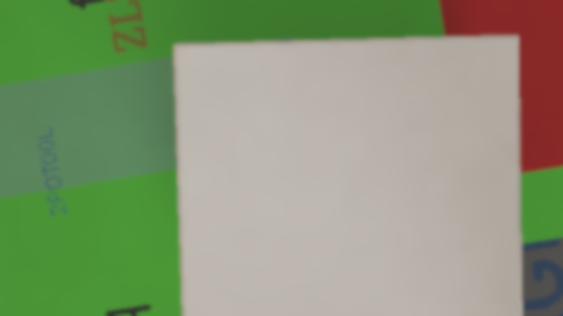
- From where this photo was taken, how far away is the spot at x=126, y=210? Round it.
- 7 in
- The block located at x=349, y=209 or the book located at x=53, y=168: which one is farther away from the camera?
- the book
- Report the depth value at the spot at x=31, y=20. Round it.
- 7 in
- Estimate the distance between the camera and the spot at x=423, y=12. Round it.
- 7 in
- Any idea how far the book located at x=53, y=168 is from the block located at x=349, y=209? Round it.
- 3 in
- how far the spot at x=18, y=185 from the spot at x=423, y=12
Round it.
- 3 in
